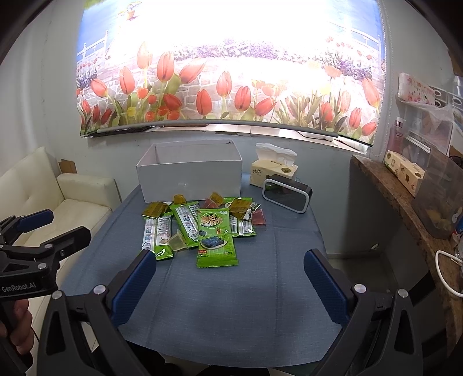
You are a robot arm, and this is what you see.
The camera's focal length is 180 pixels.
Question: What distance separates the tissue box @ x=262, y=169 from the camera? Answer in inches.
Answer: 20.8 in

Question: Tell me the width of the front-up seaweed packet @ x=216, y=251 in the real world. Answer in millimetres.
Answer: 68 mm

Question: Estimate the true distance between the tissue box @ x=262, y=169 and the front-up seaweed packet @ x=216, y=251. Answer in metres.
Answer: 0.303 m

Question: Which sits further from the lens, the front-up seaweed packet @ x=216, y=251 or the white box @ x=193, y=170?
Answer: The white box

